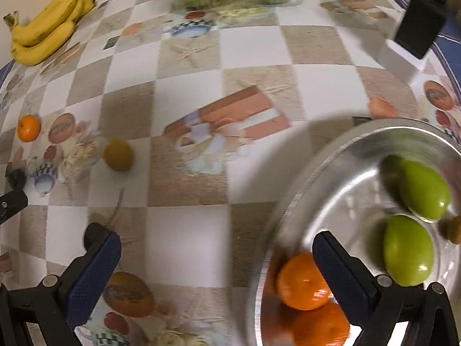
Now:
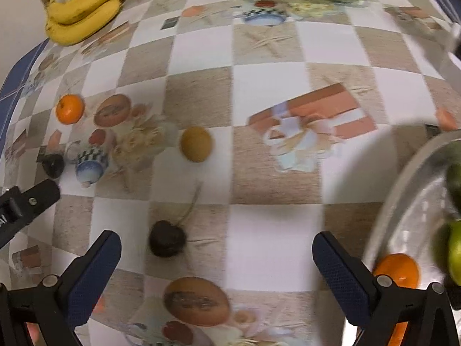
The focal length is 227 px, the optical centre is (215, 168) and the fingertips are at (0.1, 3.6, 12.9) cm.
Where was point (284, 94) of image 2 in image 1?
[198, 103]
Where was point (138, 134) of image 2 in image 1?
[79, 149]
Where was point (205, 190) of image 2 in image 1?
[127, 195]
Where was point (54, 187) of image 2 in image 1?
[22, 194]
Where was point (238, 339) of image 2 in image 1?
[164, 330]
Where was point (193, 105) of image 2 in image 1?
[121, 119]
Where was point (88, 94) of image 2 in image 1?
[44, 114]
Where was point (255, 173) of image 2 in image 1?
[168, 178]
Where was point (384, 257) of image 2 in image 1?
[290, 257]
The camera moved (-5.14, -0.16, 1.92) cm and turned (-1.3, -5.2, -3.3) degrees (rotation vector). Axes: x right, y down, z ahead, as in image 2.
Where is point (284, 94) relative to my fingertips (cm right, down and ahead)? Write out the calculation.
Match in image 1: (198, 103)
Lens distortion: too large to triangulate
Depth ≈ 17.3 cm
Right of the camera ≈ 5.7 cm
Down from the camera ≈ -6.0 cm
From the fingertips = (right, down, depth) - fingertips = (5.7, -6.0, 17.3) - (0.1, 3.6, 12.9) = (5.6, -9.6, 4.4) cm
If I closed now, would that point be between the fingertips? no
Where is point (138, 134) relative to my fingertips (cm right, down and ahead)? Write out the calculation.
Match in image 1: (79, 149)
Lens distortion: too large to triangulate
Depth ≈ 20.2 cm
Right of the camera ≈ -7.2 cm
Down from the camera ≈ -3.1 cm
From the fingertips = (right, down, depth) - fingertips = (-7.2, -3.1, 20.2) - (0.1, 3.6, 12.9) = (-7.3, -6.7, 7.3) cm
If I closed now, would that point be between the fingertips? no
